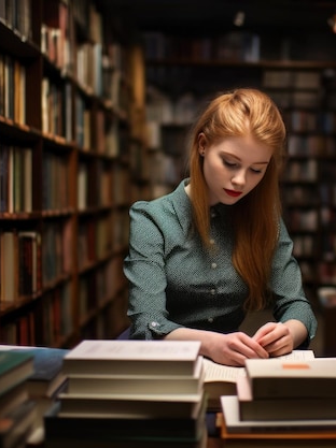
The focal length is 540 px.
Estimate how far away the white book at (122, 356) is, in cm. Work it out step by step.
Endpoints: (63, 357), (197, 357)
True size ≈ 19.7 cm
Size in the image = 197 − 63 = 134 px
Distance = focal length × true size ÷ size in the image = 540 × 19.7 ÷ 134 = 79.4 cm
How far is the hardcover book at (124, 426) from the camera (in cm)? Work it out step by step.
Endpoints: (45, 420), (204, 425)
True size ≈ 22.7 cm
Size in the image = √((204 − 45)² + (425 − 420)²) = 159 px
Distance = focal length × true size ÷ size in the image = 540 × 22.7 ÷ 159 = 77.1 cm
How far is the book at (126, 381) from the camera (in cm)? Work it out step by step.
Endpoints: (66, 392), (203, 374)
True size ≈ 20.3 cm
Size in the image = √((203 − 66)² + (392 − 374)²) = 138 px
Distance = focal length × true size ÷ size in the image = 540 × 20.3 ÷ 138 = 79.4 cm
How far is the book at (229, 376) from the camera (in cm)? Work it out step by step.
Endpoints: (203, 369), (314, 358)
True size ≈ 19.9 cm
Size in the image = √((314 − 203)² + (369 − 358)²) = 112 px
Distance = focal length × true size ÷ size in the image = 540 × 19.9 ÷ 112 = 95.9 cm
